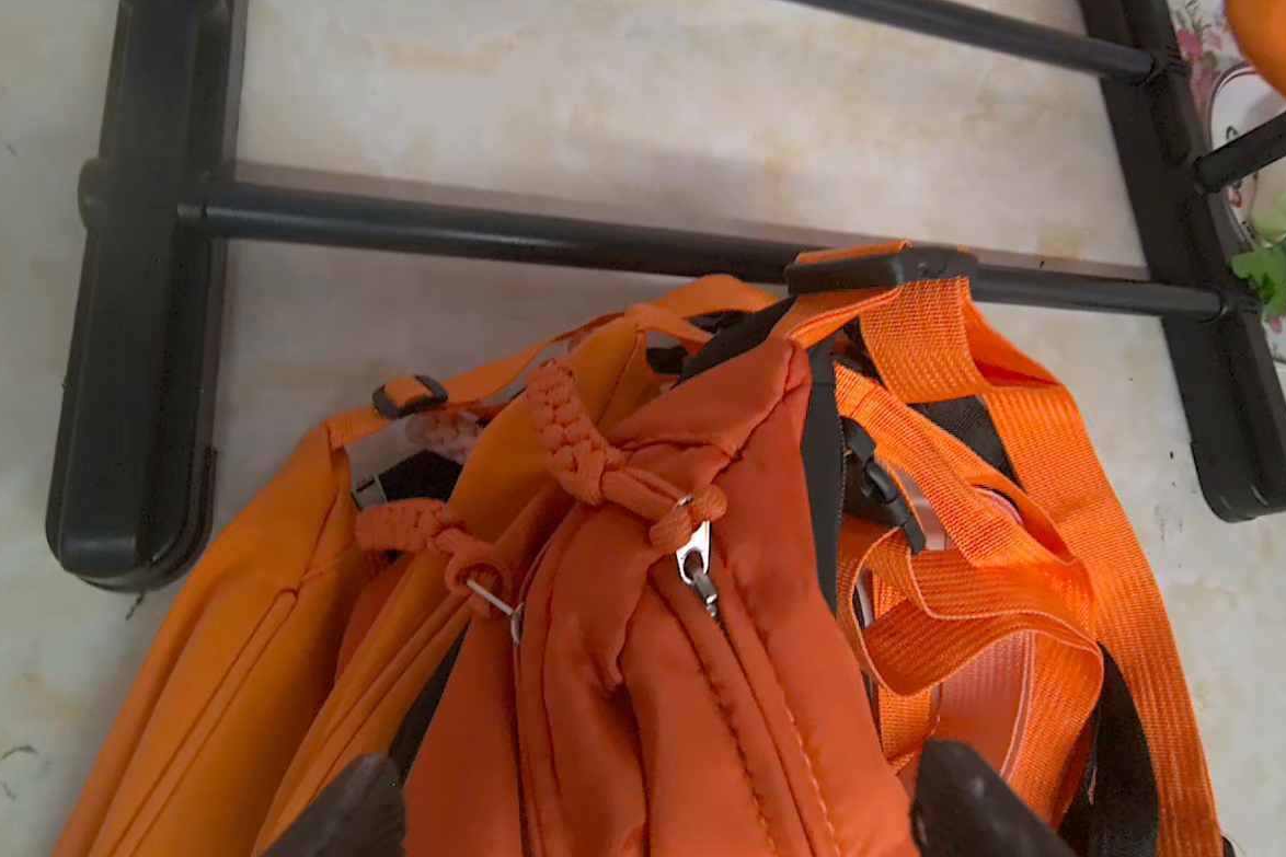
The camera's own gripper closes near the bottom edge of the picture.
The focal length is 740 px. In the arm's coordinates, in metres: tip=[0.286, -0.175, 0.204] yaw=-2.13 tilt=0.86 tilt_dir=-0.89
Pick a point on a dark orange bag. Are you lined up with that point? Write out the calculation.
Dark orange bag: at (684, 721)
Going straight down, the gripper lands at: (551, 749)
Offset right in the picture ≈ 0.024 m
Offset up in the picture ≈ 0.005 m
Picture right, in the arm's axes = (cos(yaw), sin(yaw)) = (cos(-2.13), sin(-2.13)) = (-0.531, -0.848)
Picture up, in the arm's axes = (-sin(yaw), cos(yaw)) = (0.848, -0.531)
Move = offset right × picture right + offset up × picture up = 0.024 × (-0.531, -0.848) + 0.005 × (0.848, -0.531) = (-0.009, -0.023) m
Goal = tip + move = (0.286, -0.175) + (-0.009, -0.023) = (0.277, -0.198) m
Distance to move = √((-0.009)² + (-0.023)²) = 0.025 m
Lined up (within 0.02 m)? 0.025 ≥ 0.02, so no
